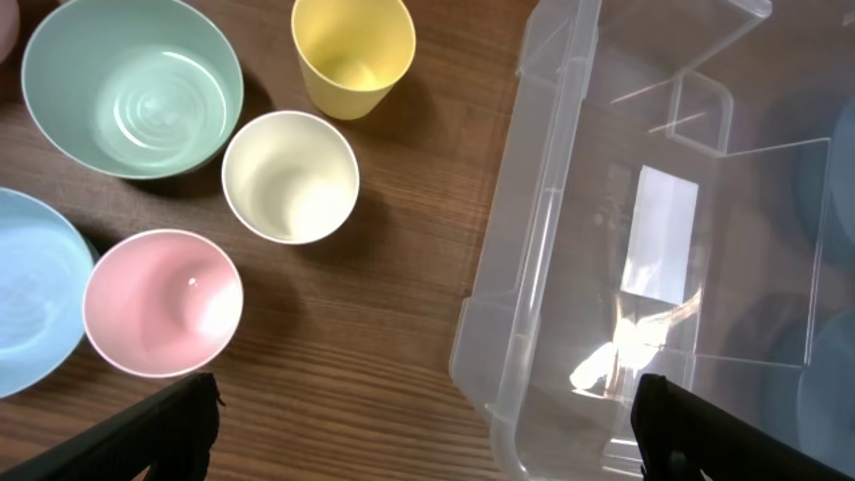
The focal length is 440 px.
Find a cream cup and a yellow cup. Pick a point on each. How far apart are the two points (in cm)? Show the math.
Cream cup: at (290, 174), depth ~ 32.6 cm
Yellow cup: at (350, 54), depth ~ 34.1 cm
Offset across the image ~ 10.6 cm
Depth offset = 34.1 - 32.6 = 1.5 cm
Total distance = sqrt(offset across the image**2 + depth offset**2) = sqrt(10.6**2 + 1.5**2) = 10.7 cm
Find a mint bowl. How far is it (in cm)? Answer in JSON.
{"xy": [134, 87], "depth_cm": 30.5}
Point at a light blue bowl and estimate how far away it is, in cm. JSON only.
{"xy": [20, 314], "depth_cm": 27.8}
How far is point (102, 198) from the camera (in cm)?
29.7
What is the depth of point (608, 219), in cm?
39.8
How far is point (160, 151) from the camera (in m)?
0.307
